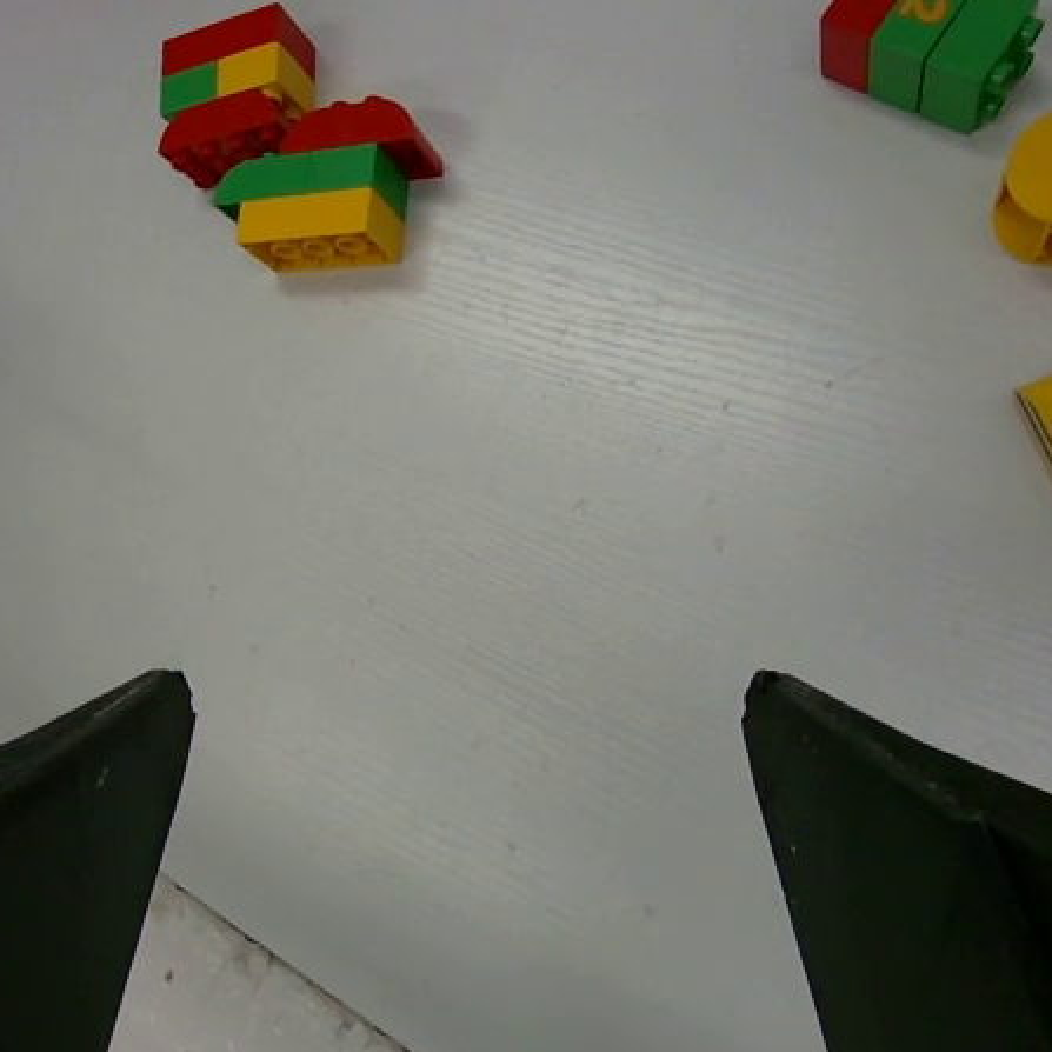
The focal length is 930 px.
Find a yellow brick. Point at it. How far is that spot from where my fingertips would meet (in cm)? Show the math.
Where the fingertips would meet: at (462, 691), depth: about 14.9 cm
Yellow brick: at (264, 69), depth: about 40.1 cm
Ahead = object depth - fingertip depth = 40.1 - 14.9 = 25.2 cm
Right of the fingertips: about -8.6 cm
Down from the fingertips: about -23.5 cm
Total distance = sqrt(ahead^2 + right^2 + down^2) = sqrt(25.2^2 + (-8.6)^2 + (-23.5)^2) = 35.5 cm
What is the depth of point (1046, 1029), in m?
0.07
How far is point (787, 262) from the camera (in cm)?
33.6
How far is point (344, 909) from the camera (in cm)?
36.7
